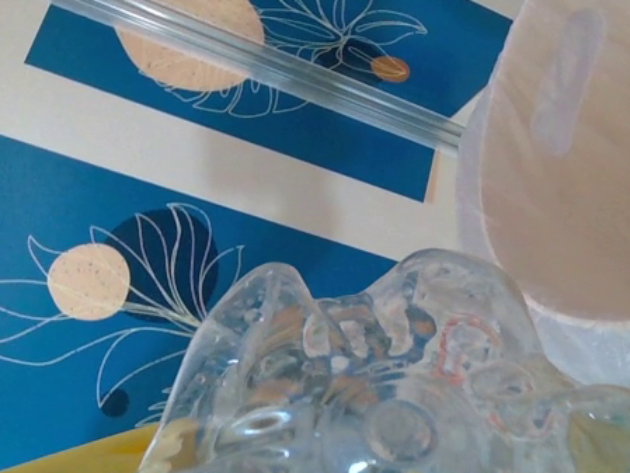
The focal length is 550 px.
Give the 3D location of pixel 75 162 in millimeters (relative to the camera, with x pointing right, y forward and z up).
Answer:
(-326, 785, 101)

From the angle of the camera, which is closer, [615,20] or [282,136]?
[615,20]

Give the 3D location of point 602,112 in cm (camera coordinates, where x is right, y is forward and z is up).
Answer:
(16.9, 31.1, 7.3)

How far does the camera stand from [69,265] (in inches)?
29.69

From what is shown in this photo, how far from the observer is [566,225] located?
0.28 meters

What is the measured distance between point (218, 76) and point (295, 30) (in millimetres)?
143

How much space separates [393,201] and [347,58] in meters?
0.23

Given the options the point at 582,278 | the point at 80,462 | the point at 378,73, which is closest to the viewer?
the point at 80,462

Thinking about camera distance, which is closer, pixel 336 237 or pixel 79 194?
pixel 79 194

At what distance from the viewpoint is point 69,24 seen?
820mm

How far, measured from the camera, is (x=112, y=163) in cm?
79.5

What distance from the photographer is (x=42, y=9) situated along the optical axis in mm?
817

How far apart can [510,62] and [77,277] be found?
63.2cm

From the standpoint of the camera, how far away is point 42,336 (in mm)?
728

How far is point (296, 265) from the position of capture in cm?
82.2

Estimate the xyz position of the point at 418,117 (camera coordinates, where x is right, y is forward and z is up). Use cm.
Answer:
(17.1, 89.7, 19.5)

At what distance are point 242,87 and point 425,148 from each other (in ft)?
1.02

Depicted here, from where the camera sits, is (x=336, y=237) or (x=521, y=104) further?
(x=336, y=237)

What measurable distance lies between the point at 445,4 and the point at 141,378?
611mm

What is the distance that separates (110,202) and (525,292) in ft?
2.23

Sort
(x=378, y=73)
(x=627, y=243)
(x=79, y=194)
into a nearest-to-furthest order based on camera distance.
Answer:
(x=627, y=243), (x=79, y=194), (x=378, y=73)

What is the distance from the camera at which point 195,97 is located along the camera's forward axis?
2.757 ft

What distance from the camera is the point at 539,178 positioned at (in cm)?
29.5
